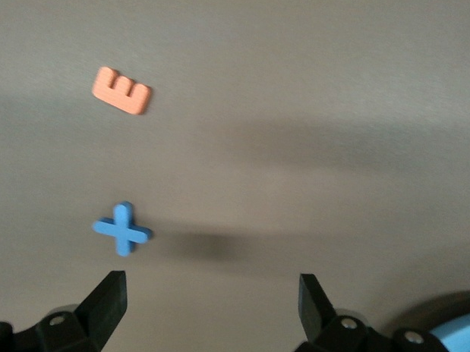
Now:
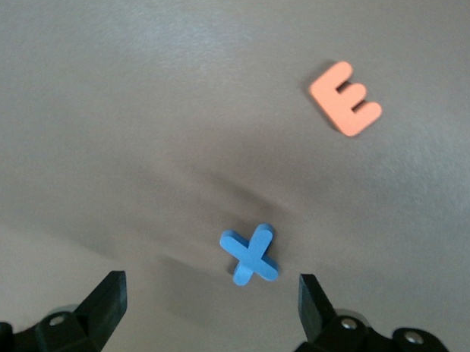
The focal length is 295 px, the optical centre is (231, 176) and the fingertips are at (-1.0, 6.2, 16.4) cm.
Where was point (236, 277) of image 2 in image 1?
[118, 250]
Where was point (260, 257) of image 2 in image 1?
[127, 227]
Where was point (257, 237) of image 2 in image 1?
[117, 213]
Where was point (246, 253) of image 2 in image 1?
[116, 228]
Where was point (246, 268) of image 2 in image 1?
[120, 239]
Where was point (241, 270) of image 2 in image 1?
[119, 243]
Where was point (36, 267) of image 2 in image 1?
out of view
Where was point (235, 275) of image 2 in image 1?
[117, 249]
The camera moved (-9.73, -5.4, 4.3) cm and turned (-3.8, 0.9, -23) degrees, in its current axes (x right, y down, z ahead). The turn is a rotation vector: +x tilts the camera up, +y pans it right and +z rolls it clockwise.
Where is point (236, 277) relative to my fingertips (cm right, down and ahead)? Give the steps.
Match in image 1: (118, 250)
Lens distortion: small
Without the rotation = (118, 250) rotated by (3.8, -0.9, 23) degrees = (98, 180)
Shift in x = 98 - 236 = -138 px
Pixels from centre = 98 - 231 = -133 px
Depth = (focal length * move right - pixels from centre * move ahead) / shift = (295 * (-9.73) - (-133) * 4.3) / (-138) = (-2870.35 - (-571.9)) / (-138) = -2298.45 / (-138) = 16.7 cm
Right of the camera = (x - centre x) * depth / focal length = (236 - 231) * 16.7 / 295 = 0.3 cm
Down from the camera = (y - centre y) * depth / focal length = (277 - 176) * 16.7 / 295 = 5.7 cm
From the fingertips = (right, down, depth) - fingertips = (0.3, 5.7, 16.7) - (-1.0, 6.2, 16.4) = (1.3, -0.5, 0.3) cm
Is that point where the fingertips would close? yes
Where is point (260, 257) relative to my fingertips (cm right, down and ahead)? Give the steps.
Match in image 1: (127, 227)
Lens distortion: small
Without the rotation = (127, 227) rotated by (3.8, -0.9, 23) degrees = (115, 162)
Shift in x = 115 - 260 = -145 px
Pixels from centre = 115 - 231 = -116 px
Depth = (focal length * move right - pixels from centre * move ahead) / shift = (295 * (-9.73) - (-116) * 4.3) / (-145) = (-2870.35 - (-498.8)) / (-145) = -2371.55 / (-145) = 16.4 cm
Right of the camera = (x - centre x) * depth / focal length = (260 - 231) * 16.4 / 295 = 1.6 cm
Down from the camera = (y - centre y) * depth / focal length = (257 - 176) * 16.4 / 295 = 4.5 cm
From the fingertips = (right, down, depth) - fingertips = (1.6, 4.5, 16.4) - (-1.0, 6.2, 16.4) = (2.6, -1.7, 0.0) cm
Is that point where the fingertips would close? maybe
